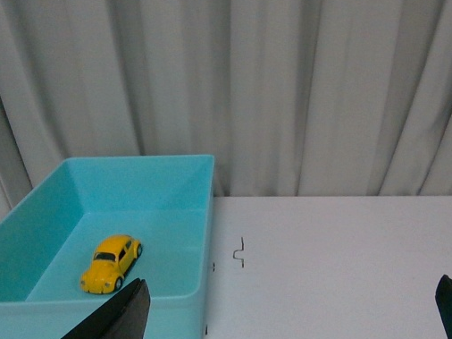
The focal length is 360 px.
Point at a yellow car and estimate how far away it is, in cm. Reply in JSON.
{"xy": [119, 250], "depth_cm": 45.0}
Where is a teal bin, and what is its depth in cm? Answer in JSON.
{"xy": [52, 254], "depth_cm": 49.7}
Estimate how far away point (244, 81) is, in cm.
53.5
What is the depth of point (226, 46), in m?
0.52
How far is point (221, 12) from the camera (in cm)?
49.8
